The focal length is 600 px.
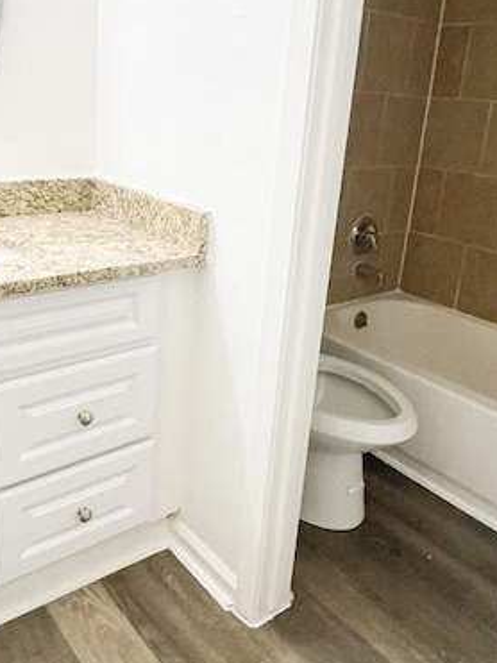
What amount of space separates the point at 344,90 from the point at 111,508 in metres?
1.14

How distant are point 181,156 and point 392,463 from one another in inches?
53.1

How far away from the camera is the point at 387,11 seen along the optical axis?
218cm

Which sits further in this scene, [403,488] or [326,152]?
[403,488]

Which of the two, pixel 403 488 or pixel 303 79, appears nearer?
pixel 303 79

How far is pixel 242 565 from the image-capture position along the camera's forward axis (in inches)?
60.4

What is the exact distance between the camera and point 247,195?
1.28 meters

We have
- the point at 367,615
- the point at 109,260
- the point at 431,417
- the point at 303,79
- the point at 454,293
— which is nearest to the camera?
the point at 303,79

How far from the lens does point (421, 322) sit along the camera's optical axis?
8.77 feet

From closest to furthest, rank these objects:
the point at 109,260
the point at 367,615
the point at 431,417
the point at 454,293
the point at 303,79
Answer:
the point at 303,79 < the point at 109,260 < the point at 367,615 < the point at 431,417 < the point at 454,293

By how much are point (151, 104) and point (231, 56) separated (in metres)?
0.34

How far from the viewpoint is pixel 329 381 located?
82.2 inches

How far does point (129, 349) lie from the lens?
1.43m

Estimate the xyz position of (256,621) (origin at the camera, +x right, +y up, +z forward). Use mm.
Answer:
(10, -685, 1547)

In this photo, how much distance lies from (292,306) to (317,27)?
54 centimetres

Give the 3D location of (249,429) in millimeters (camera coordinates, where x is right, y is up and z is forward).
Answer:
(-5, -217, 1440)

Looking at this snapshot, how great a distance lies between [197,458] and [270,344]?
1.59ft

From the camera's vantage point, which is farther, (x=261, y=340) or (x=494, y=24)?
(x=494, y=24)

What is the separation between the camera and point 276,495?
144 centimetres

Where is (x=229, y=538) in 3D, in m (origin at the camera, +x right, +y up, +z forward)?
(-0.06, -0.51, 1.58)

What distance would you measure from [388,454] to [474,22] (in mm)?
1681

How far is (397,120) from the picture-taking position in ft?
7.93

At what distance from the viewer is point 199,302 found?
1497mm
